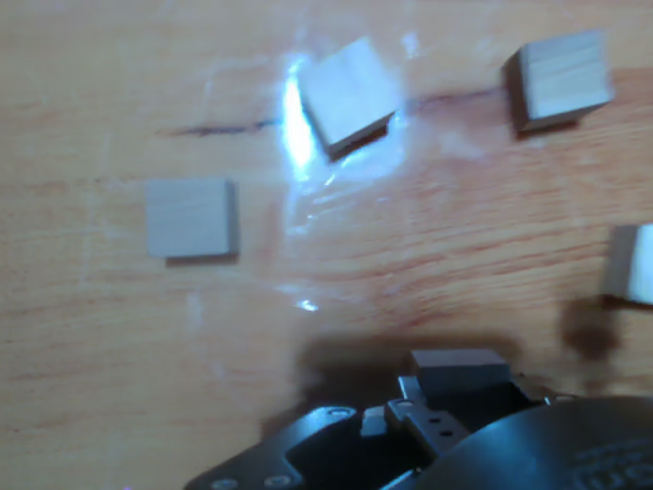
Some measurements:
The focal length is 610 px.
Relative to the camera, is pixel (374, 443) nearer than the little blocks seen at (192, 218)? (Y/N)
Y
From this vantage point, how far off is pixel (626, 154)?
About 26.1cm
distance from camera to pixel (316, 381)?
About 26.7cm
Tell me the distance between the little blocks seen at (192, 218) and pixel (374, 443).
About 12.9cm
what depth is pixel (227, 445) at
About 26.9cm
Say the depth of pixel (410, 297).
About 26.5cm
